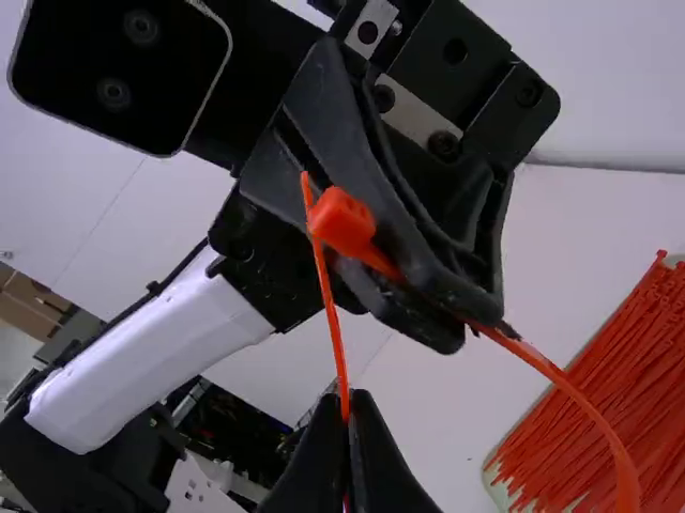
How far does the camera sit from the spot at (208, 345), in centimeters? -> Approx. 24.8 centimeters
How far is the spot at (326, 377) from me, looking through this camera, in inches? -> Approx. 36.1 inches
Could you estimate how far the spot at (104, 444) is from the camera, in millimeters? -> Approx. 303 millimeters
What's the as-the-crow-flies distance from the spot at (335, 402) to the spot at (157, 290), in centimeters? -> Approx. 21.6 centimeters
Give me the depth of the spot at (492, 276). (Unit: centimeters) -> Approx. 6.7 centimeters
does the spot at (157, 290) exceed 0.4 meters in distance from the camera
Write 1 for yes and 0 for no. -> 0
